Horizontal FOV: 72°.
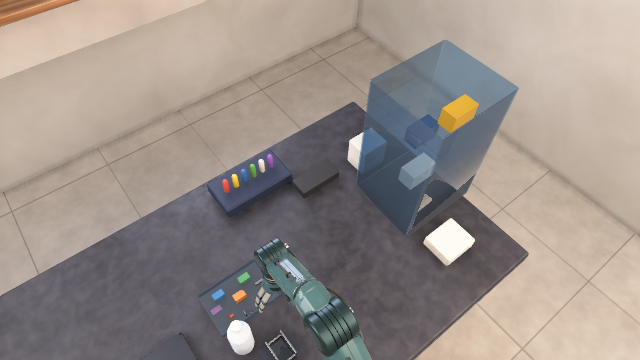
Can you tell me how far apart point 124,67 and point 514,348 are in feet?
8.932

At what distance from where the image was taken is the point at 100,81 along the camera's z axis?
2.661 m

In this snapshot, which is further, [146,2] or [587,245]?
[587,245]

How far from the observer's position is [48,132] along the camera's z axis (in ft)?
8.748

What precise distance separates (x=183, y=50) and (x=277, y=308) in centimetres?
205.6

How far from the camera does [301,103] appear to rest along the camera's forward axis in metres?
3.249

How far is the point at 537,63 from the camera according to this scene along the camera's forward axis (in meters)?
2.603

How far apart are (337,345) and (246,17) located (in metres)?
2.673

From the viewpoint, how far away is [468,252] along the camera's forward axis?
1.599 metres

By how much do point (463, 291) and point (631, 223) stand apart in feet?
5.817

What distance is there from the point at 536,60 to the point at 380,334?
6.586 ft

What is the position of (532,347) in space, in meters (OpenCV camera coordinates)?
(1.081, 0.852, 2.233)

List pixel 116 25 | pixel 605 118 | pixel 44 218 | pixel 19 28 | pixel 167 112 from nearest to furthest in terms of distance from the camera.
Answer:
pixel 19 28 → pixel 116 25 → pixel 605 118 → pixel 44 218 → pixel 167 112

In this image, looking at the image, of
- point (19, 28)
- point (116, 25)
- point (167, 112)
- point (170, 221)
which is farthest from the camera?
point (167, 112)

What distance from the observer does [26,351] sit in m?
1.369

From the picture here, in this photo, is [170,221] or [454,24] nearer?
[170,221]

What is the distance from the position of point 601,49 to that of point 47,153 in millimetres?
3244

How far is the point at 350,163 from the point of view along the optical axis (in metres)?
1.835

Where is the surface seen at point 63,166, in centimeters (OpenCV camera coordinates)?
(-167.4, -8.8, 286.5)

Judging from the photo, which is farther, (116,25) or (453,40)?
(453,40)

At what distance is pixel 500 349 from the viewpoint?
2225 millimetres

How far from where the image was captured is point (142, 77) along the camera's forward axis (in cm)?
282.5

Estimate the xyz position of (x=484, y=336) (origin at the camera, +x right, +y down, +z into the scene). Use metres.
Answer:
(0.848, 0.806, 2.262)
